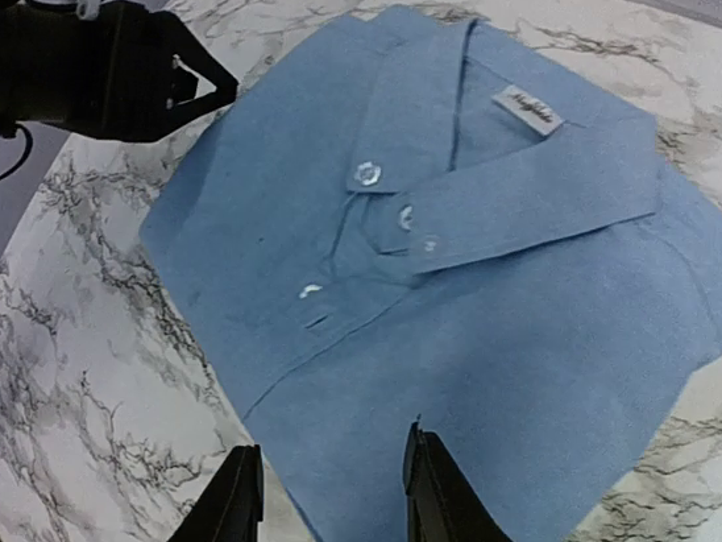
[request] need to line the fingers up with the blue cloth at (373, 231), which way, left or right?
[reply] right
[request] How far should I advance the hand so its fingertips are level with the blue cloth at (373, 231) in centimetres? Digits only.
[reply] 12.7
